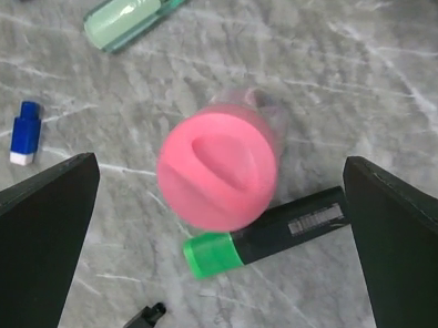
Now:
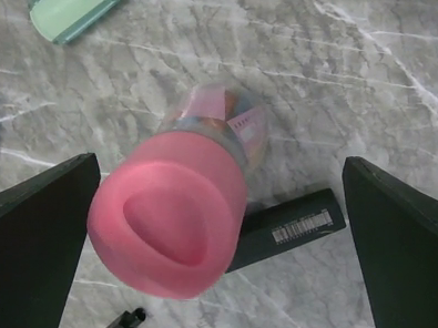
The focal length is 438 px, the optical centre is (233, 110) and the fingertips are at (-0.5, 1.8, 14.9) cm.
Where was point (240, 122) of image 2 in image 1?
[269, 111]
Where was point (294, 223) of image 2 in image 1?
[308, 216]
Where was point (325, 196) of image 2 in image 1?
[336, 192]
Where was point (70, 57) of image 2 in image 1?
[114, 64]
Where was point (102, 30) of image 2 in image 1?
[144, 42]
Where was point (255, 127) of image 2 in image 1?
[280, 120]
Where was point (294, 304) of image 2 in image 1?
[306, 299]
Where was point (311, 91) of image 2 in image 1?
[324, 98]
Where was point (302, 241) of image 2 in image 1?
[315, 233]
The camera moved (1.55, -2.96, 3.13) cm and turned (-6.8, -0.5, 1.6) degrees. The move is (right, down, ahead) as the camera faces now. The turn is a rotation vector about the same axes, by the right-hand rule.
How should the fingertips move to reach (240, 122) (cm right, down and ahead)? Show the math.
Same point in image 1: (269, 111)
Lens distortion: small
Corrected for the turn = (269, 111) rotated by (6.8, 0.5, -1.6) degrees = (272, 58)
Disparity in y = 58 - 122 = -64 px
Pixels from centre = 58 - 110 = -52 px
Depth = (focal length * move down - pixels from centre * move ahead) / disparity = (438 * (-2.96) - (-52) * 3.13) / (-64) = (-1296.48 - (-162.76)) / (-64) = -1133.72 / (-64) = 17.7 cm
Right of the camera = (x - centre x) * depth / focal length = (240 - 233) * 17.7 / 438 = 0.3 cm
Down from the camera = (y - centre y) * depth / focal length = (122 - 110) * 17.7 / 438 = 0.5 cm
Offset = (right, down, depth) - fingertips = (0.3, 0.5, 17.7) - (-0.5, 1.8, 14.9) = (0.8, -1.3, 2.8) cm
Would closing now pinch that exact spot? no
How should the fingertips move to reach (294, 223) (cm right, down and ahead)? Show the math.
Same point in image 1: (308, 216)
Lens distortion: small
Corrected for the turn = (308, 216) rotated by (6.8, 0.5, -1.6) degrees = (312, 160)
Disparity in y = 160 - 223 = -63 px
Pixels from centre = 160 - 110 = 50 px
Depth = (focal length * move down - pixels from centre * move ahead) / disparity = (438 * (-2.96) - 50 * 3.13) / (-63) = (-1296.48 - 156.5) / (-63) = -1452.98 / (-63) = 23.1 cm
Right of the camera = (x - centre x) * depth / focal length = (294 - 233) * 23.1 / 438 = 3.2 cm
Down from the camera = (y - centre y) * depth / focal length = (223 - 110) * 23.1 / 438 = 6.0 cm
Offset = (right, down, depth) - fingertips = (3.2, 6.0, 23.1) - (-0.5, 1.8, 14.9) = (3.7, 4.2, 8.2) cm
Would closing now pinch that exact spot? no
